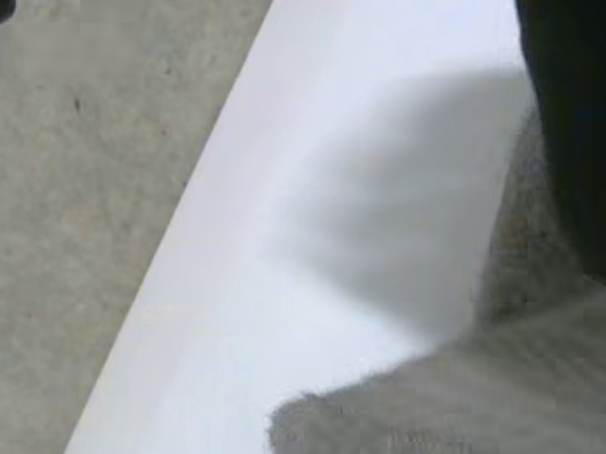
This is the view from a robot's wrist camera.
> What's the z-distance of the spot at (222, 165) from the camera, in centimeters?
Around 47.0 cm
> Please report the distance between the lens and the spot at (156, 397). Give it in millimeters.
Around 408 mm
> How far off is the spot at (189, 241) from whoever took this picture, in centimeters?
Around 46.5 cm
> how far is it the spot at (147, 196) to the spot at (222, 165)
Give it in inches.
Around 3.1 in
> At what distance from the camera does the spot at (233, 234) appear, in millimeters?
Around 415 mm
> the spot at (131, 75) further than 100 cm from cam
No
